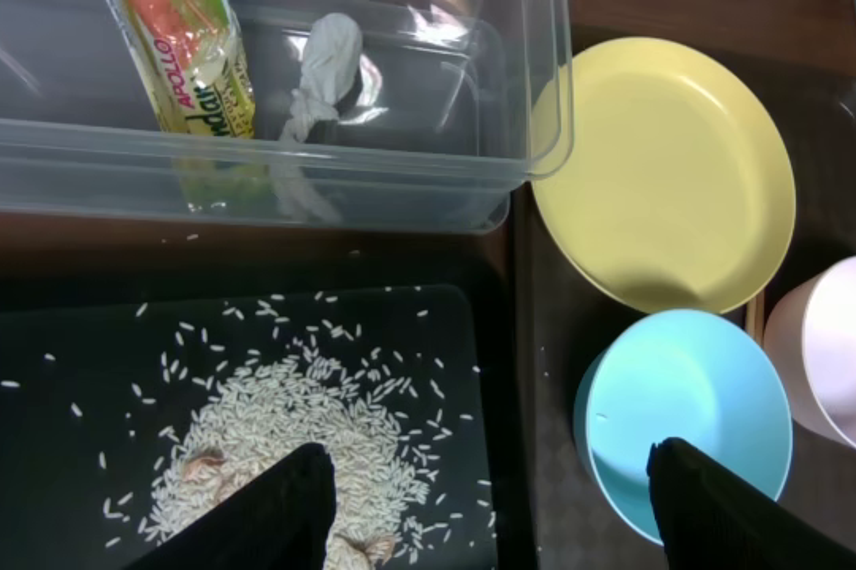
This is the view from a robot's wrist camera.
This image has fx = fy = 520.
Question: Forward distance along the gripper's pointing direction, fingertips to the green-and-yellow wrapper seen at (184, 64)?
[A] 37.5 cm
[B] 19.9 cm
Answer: B

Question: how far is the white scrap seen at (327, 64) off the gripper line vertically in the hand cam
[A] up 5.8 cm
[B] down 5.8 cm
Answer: A

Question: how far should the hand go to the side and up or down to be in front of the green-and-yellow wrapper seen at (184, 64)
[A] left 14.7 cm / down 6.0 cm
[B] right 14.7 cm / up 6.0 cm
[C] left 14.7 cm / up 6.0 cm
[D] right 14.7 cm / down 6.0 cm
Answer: C

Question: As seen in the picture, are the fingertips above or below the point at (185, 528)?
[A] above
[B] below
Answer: A

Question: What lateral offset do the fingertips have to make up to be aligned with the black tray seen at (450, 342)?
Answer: Left 2.0 cm.

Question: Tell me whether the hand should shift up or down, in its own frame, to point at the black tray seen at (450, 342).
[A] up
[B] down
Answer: B

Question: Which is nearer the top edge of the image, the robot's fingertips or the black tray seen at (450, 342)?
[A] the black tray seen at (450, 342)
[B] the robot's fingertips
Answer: A

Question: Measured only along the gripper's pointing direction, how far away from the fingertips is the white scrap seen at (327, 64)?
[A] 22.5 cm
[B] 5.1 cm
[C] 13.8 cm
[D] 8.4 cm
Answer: A

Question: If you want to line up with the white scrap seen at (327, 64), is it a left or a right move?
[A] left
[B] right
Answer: A

